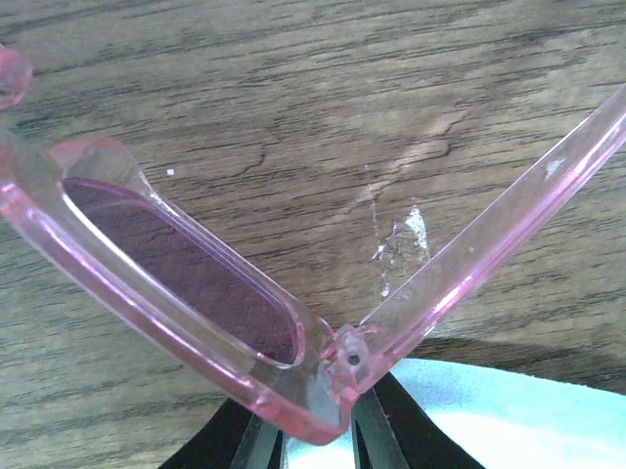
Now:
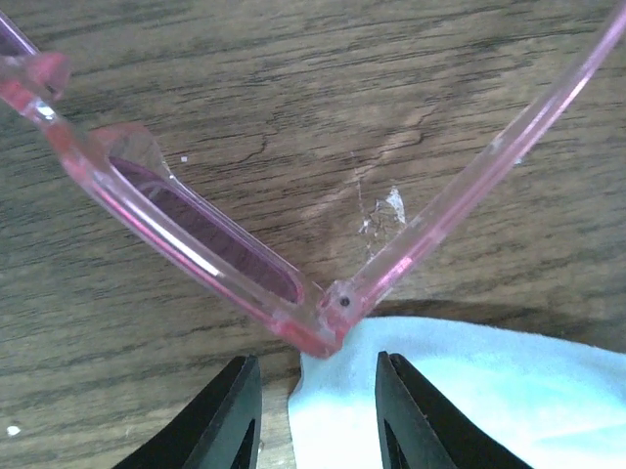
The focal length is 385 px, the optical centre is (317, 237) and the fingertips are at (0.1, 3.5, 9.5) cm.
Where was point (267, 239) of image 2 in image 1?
[265, 266]
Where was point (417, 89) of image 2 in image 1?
[445, 91]
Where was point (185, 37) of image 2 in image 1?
[171, 28]
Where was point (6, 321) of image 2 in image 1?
out of view
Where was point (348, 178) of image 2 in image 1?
[361, 195]
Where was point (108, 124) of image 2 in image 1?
[81, 132]
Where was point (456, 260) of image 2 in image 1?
[485, 292]
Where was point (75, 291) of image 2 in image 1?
[48, 321]
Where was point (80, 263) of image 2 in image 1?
[53, 289]
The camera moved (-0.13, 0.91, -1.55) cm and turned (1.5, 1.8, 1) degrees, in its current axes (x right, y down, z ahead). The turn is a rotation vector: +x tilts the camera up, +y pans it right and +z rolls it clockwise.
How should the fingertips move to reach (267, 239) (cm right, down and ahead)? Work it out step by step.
In image 1: (265, 266)
Lens distortion: small
Without the rotation = (265, 266) rotated by (-1.5, -1.8, -1) degrees = (253, 277)
Parallax in y = 277 - 239 = 38 px
Pixels from centre = 277 - 237 = 40 px
Depth = (focal length * move down - pixels from centre * move ahead) / parallax = (385 * 0.91 - 40 * (-1.55)) / 38 = (350.35 - (-62)) / 38 = 412.35 / 38 = 10.9 cm
Right of the camera = (x - centre x) * depth / focal length = (267 - 317) * 10.9 / 385 = -1.4 cm
Down from the camera = (y - centre y) * depth / focal length = (239 - 237) * 10.9 / 385 = 0.1 cm
From the fingertips = (right, down, depth) - fingertips = (-1.4, 0.1, 10.9) - (0.1, 3.5, 9.5) = (-1.5, -3.4, 1.4) cm
Between the fingers? no
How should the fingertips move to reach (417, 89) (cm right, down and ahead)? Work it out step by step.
In image 1: (445, 91)
Lens distortion: small
Without the rotation = (445, 91) rotated by (-1.5, -1.8, -1) degrees = (428, 102)
Parallax in y = 102 - 89 = 13 px
Pixels from centre = 102 - 237 = -135 px
Depth = (focal length * move down - pixels from centre * move ahead) / parallax = (385 * 0.91 - (-135) * (-1.55)) / 13 = (350.35 - 209.25) / 13 = 141.1 / 13 = 10.9 cm
Right of the camera = (x - centre x) * depth / focal length = (417 - 317) * 10.9 / 385 = 2.8 cm
Down from the camera = (y - centre y) * depth / focal length = (89 - 237) * 10.9 / 385 = -4.2 cm
From the fingertips = (right, down, depth) - fingertips = (2.8, -4.2, 10.9) - (0.1, 3.5, 9.5) = (2.7, -7.7, 1.4) cm
Between the fingers? no
